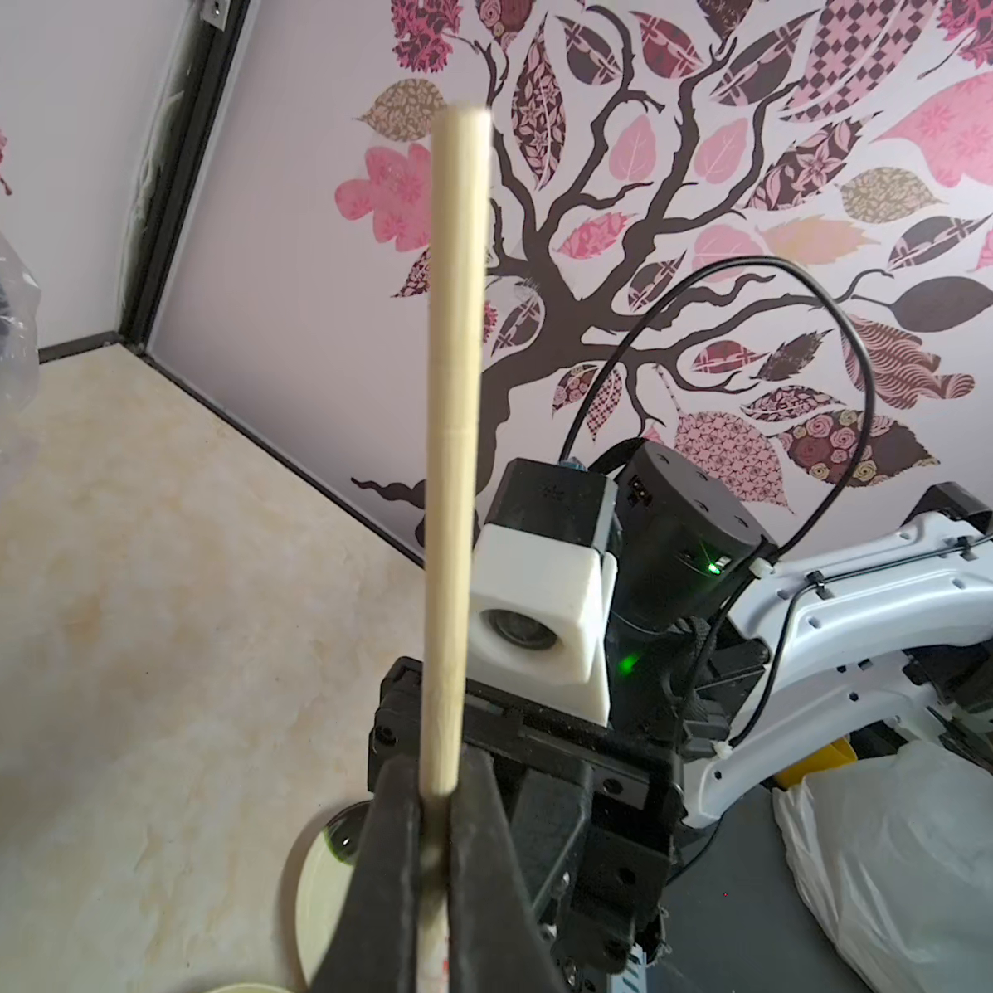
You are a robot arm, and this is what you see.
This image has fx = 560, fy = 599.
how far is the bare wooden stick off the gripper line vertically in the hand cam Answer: 3.6 inches up.
